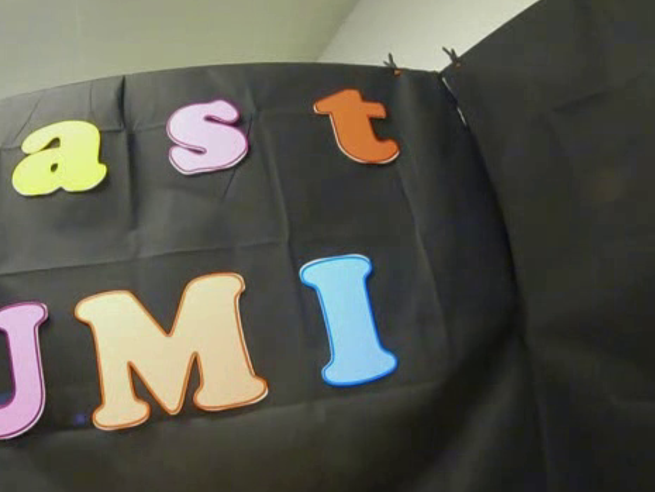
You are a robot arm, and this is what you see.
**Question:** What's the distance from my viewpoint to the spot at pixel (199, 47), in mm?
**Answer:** 2113

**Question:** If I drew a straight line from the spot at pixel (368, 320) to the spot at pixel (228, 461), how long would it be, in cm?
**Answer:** 42.7

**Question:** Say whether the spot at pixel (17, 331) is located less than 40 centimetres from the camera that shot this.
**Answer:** No

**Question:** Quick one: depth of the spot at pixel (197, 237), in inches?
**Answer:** 37.2

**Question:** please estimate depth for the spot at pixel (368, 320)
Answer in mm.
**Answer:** 950

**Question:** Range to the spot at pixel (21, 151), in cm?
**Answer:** 95.2

